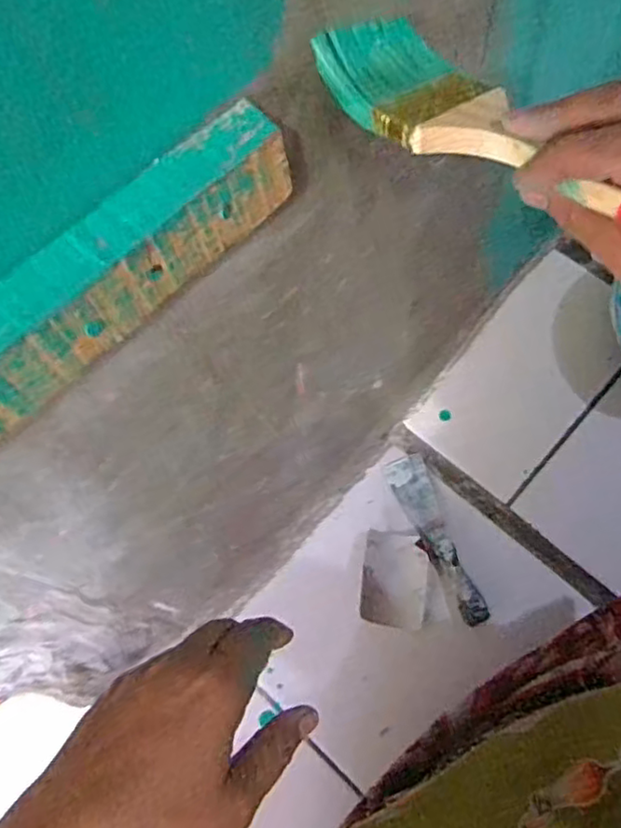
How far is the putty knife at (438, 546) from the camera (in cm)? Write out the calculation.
Edges: (398, 459), (481, 624)
Real size across the view ≈ 20.6 cm
Apparent size = √((481 - 398)² + (624 - 459)²) = 185 px
Focal length ≈ 650 px
Depth = focal length × real size / apparent size = 650 × 20.6 / 185 = 72.4 cm
